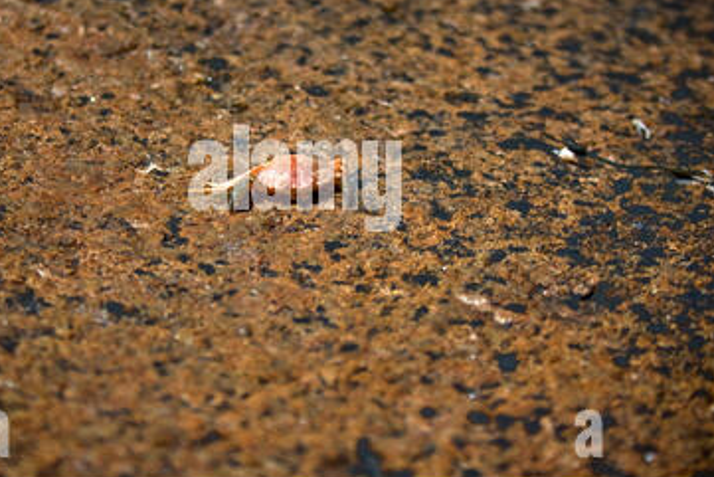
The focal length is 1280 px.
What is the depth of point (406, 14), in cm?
94.6
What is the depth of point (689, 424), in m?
0.678
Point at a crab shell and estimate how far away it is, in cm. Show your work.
Pixel: (295, 175)
Edge pixels: (252, 175), (341, 173)
Apparent span = sqrt((341 - 252)**2 + (175 - 173)**2) = 89 px
Physical span ~ 5.5 cm
Depth = focal length * physical span / apparent span = 1280 * 5.5 / 89 = 79.1 cm
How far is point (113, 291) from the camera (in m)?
0.720
